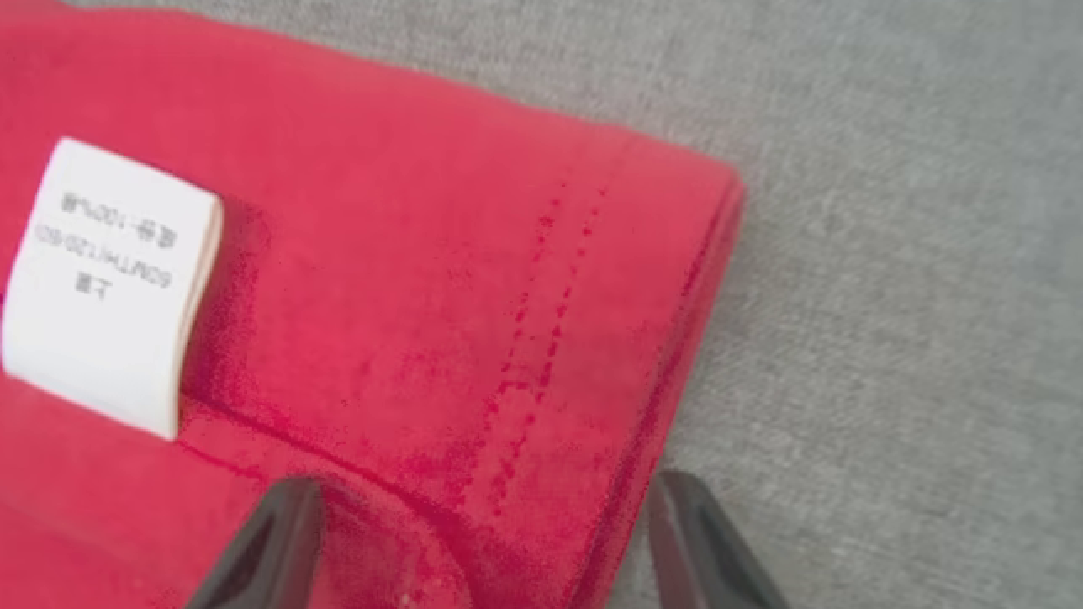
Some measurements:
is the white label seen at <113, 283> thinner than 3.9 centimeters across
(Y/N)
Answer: Y
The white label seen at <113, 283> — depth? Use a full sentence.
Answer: As far as I can tell, the white label seen at <113, 283> is 10 centimeters from the camera.
